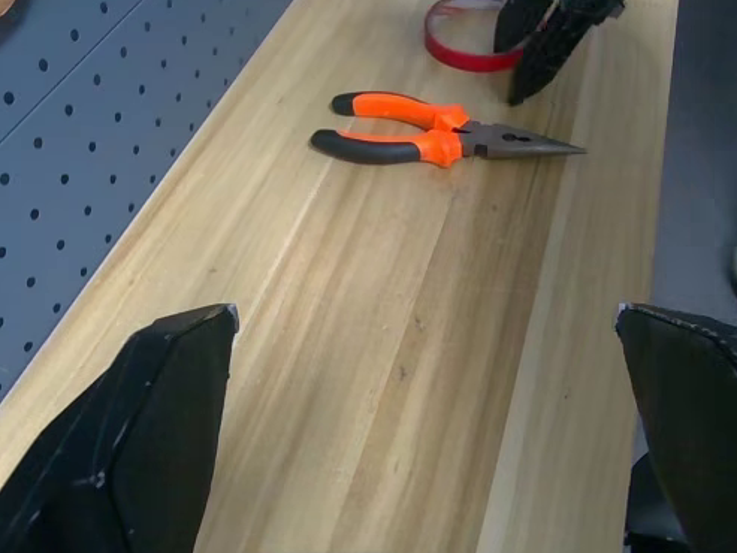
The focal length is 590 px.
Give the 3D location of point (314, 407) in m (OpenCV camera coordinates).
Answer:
(-0.025, 0.061, 0.275)

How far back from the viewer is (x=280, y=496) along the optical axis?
25.3 centimetres

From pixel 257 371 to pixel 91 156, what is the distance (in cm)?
14.3

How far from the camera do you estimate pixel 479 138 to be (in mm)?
353

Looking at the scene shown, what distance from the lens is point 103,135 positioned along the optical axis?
313mm

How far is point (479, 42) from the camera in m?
0.425

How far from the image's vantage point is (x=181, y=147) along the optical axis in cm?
37.8

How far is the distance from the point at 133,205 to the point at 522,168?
0.759ft

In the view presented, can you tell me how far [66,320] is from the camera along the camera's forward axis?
31.5cm

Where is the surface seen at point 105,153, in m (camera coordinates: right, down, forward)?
(-0.141, -0.066, 0.318)

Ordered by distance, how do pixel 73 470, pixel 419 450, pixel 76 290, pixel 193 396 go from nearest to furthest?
pixel 73 470 < pixel 193 396 < pixel 419 450 < pixel 76 290

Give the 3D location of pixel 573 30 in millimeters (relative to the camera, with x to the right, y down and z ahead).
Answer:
(117, -141, 334)

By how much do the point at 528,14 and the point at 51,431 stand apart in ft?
1.248

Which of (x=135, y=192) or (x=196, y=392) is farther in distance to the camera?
(x=135, y=192)

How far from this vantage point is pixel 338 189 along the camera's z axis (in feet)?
1.164

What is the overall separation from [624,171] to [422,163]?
0.121 m

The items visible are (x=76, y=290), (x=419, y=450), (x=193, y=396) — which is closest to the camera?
(x=193, y=396)

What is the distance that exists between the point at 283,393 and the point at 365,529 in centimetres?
7.2

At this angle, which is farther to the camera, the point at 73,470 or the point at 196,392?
the point at 196,392

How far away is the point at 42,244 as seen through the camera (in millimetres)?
293

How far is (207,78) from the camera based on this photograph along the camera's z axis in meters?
0.388

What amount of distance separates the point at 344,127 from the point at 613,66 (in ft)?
0.628

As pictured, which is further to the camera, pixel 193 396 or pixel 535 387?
pixel 535 387
